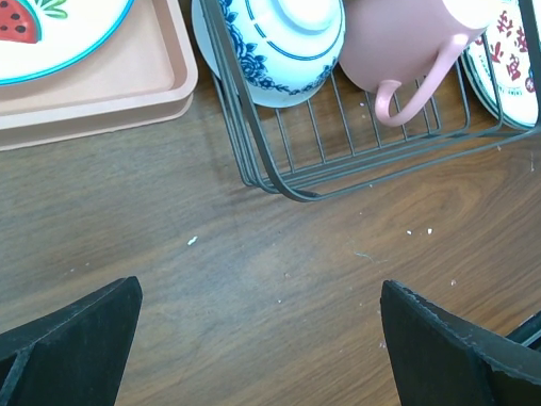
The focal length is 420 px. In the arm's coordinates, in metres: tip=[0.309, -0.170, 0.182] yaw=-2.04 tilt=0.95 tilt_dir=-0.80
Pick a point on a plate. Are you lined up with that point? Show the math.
Plate: pixel (20, 19)
Where the gripper would land if it went straight down: (168, 258)
Error right in the picture ≈ -0.092 m
Error up in the picture ≈ 0.143 m
Picture right, in the arm's axes = (cos(yaw), sin(yaw)) = (cos(-2.04), sin(-2.04)) = (-0.452, -0.892)
Picture up, in the arm's axes = (-sin(yaw), cos(yaw)) = (0.892, -0.452)
Move = error right * picture right + error up * picture up = -0.092 * (-0.452, -0.892) + 0.143 * (0.892, -0.452) = (0.169, 0.017) m
New position = tip + move = (0.309, -0.170) + (0.169, 0.017) = (0.478, -0.153) m
Length of the move = sqrt(0.169^2 + 0.017^2) = 0.170 m
Lined up (within 0.02 m)? 0.170 >= 0.02, so no
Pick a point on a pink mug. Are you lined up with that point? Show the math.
Pink mug: pixel (415, 19)
Where the gripper would land if it went straight down: (168, 258)
Error right in the picture ≈ 0.140 m
Error up in the picture ≈ 0.160 m
Picture right, in the arm's axes = (cos(yaw), sin(yaw)) = (cos(-2.04), sin(-2.04)) = (-0.452, -0.892)
Picture up, in the arm's axes = (-sin(yaw), cos(yaw)) = (0.892, -0.452)
Move = error right * picture right + error up * picture up = 0.140 * (-0.452, -0.892) + 0.160 * (0.892, -0.452) = (0.079, -0.197) m
New position = tip + move = (0.309, -0.170) + (0.079, -0.197) = (0.388, -0.367) m
Length of the move = sqrt(0.079^2 + (-0.197)^2) = 0.212 m
Lined up (within 0.02 m)? 0.212 >= 0.02, so no
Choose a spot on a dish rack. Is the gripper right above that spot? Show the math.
Dish rack: pixel (318, 149)
Where the gripper would land if it went straight down: (168, 258)
Error right in the picture ≈ 0.127 m
Error up in the picture ≈ 0.091 m
Picture right, in the arm's axes = (cos(yaw), sin(yaw)) = (cos(-2.04), sin(-2.04)) = (-0.452, -0.892)
Picture up, in the arm's axes = (-sin(yaw), cos(yaw)) = (0.892, -0.452)
Move = error right * picture right + error up * picture up = 0.127 * (-0.452, -0.892) + 0.091 * (0.892, -0.452) = (0.024, -0.154) m
New position = tip + move = (0.309, -0.170) + (0.024, -0.154) = (0.333, -0.324) m
Length of the move = sqrt(0.024^2 + (-0.154)^2) = 0.156 m
Lined up (within 0.02 m)? 0.156 >= 0.02, so no
